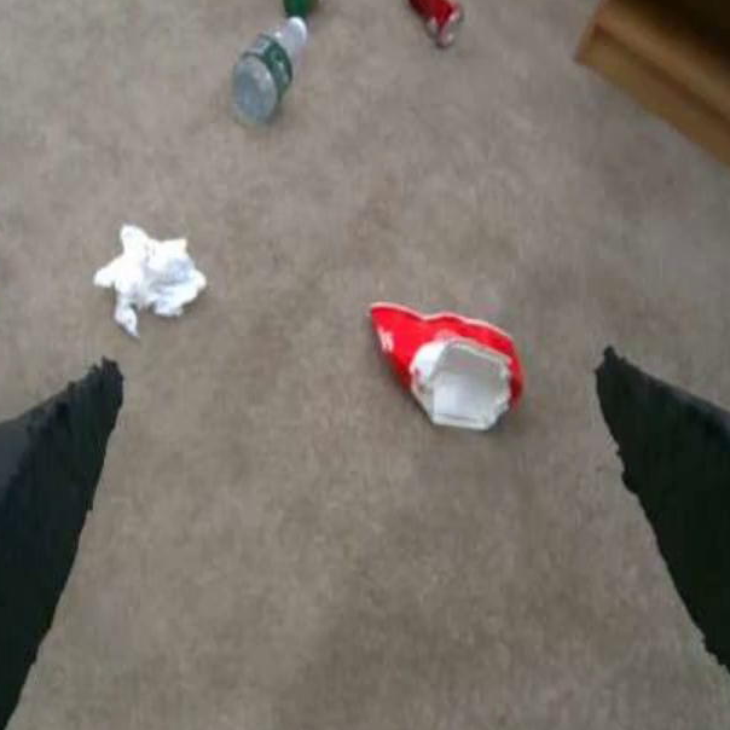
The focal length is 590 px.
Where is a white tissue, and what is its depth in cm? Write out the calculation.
Pixel: (155, 277)
Edges: (115, 290), (187, 250)
Apparent size = √((187 − 115)² + (290 − 250)²) = 82 px
Actual size ≈ 7.5 cm
Depth = focal length × actual size ÷ apparent size = 590 × 7.5 ÷ 82 = 54.0 cm
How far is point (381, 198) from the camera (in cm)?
75.0
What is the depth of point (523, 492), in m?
0.58
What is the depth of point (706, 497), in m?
0.10
